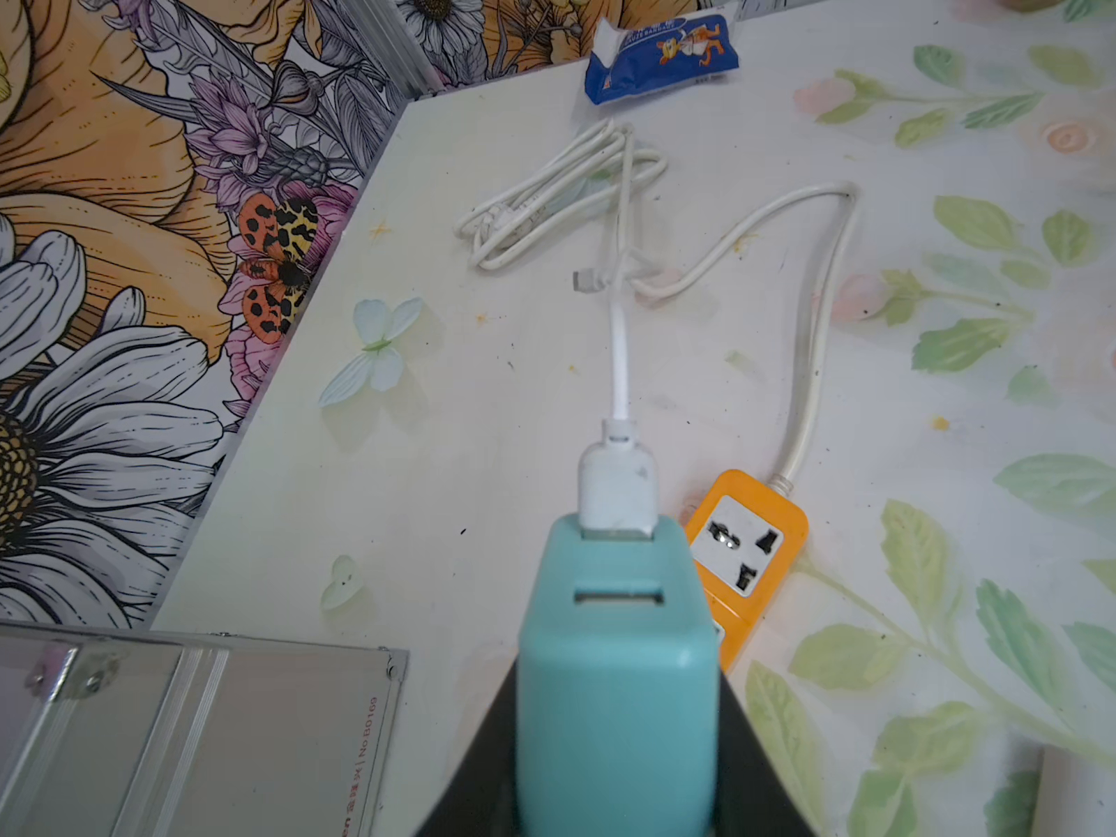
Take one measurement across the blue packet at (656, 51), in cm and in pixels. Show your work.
Real size ≈ 13.3 cm
Edge pixels: (588, 63), (729, 40)
Size in the image = √((729 - 588)² + (63 - 40)²) = 143 px
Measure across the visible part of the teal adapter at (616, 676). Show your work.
Real size ≈ 2.7 cm
Edge pixels: (517, 675), (720, 678)
Size in the image = √((720 - 517)² + (678 - 675)²) = 203 px
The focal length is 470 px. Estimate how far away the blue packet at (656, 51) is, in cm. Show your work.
Distance = focal length × real size / size in the image = 470 × 13.3 / 143 = 43.7 cm
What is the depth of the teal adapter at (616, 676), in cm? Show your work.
Distance = focal length × real size / size in the image = 470 × 2.7 / 203 = 6.3 cm
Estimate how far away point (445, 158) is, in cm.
51.7
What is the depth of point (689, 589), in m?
0.071
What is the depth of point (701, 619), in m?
0.065
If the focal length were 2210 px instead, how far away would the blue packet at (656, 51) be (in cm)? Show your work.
Distance = focal length × real size / size in the image = 2210 × 13.3 / 143 = 205.5 cm
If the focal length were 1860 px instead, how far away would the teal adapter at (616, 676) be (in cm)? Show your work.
Distance = focal length × real size / size in the image = 1860 × 2.7 / 203 = 24.7 cm
